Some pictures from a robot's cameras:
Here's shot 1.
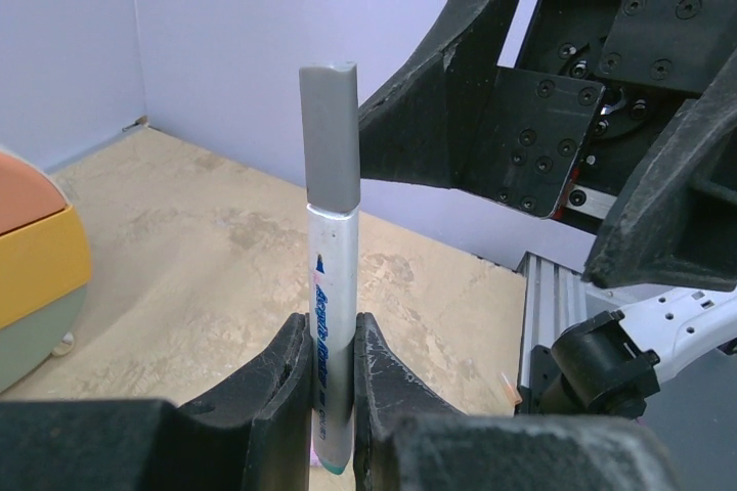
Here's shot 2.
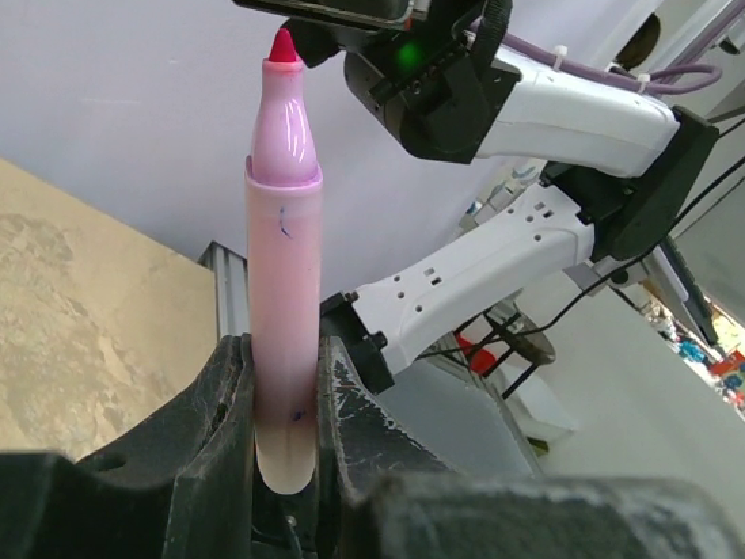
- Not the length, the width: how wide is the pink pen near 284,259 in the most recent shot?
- approx. 1.4 cm
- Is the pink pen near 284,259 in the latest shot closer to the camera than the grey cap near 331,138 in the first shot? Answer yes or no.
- no
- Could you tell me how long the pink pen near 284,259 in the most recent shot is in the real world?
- approx. 9.9 cm
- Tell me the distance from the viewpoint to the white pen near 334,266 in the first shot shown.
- approx. 10.4 cm
